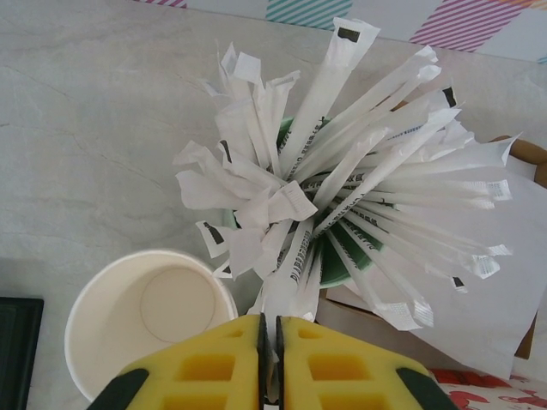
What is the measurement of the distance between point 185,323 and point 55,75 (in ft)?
0.929

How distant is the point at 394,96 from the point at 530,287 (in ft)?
0.893

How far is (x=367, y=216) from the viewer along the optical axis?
8.08 inches

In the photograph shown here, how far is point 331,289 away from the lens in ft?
1.001

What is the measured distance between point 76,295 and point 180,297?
0.357 ft

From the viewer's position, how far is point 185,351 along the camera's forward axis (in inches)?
2.76

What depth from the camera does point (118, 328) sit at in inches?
8.52

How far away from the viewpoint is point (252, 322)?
0.083 m

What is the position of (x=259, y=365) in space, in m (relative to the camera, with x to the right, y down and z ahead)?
(-0.003, 0.034, 0.071)

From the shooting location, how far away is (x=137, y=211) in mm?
333

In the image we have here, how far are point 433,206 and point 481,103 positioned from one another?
1.056 ft

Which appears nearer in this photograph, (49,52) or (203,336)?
(203,336)

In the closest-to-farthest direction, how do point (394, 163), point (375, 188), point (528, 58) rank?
point (394, 163)
point (375, 188)
point (528, 58)

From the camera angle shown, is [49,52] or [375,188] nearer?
[375,188]

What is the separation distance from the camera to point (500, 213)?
0.340 meters

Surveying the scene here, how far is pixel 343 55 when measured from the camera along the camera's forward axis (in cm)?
16.4

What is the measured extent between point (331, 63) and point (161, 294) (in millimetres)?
224

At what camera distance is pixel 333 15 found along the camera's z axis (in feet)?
1.218

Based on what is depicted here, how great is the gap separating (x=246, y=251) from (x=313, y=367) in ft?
0.190

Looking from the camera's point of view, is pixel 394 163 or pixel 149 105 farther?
pixel 149 105

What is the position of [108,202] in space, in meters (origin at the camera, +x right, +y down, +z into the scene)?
(-0.163, -0.002, 0.330)

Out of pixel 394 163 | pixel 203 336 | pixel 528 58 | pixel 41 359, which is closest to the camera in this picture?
pixel 203 336

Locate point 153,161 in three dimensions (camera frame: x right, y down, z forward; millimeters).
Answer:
(-123, -44, 343)
